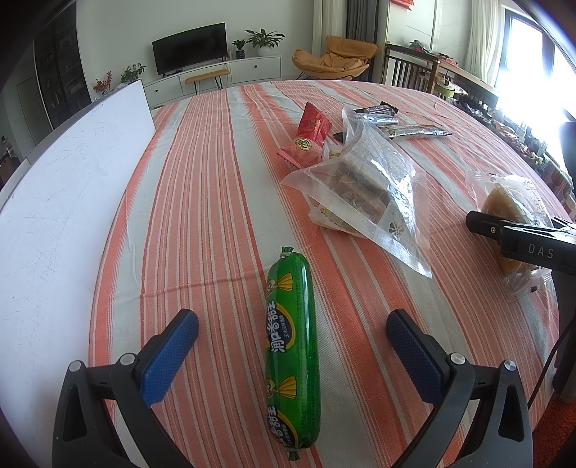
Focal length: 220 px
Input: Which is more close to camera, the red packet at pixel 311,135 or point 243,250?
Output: Point 243,250.
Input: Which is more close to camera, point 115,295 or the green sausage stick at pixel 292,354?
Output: The green sausage stick at pixel 292,354.
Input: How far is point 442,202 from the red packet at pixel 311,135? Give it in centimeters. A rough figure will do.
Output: 14 cm.
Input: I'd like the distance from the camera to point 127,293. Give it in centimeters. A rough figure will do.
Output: 12 cm.
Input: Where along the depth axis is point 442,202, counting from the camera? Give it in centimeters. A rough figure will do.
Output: 17 cm.
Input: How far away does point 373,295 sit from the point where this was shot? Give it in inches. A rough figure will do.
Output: 5 in.
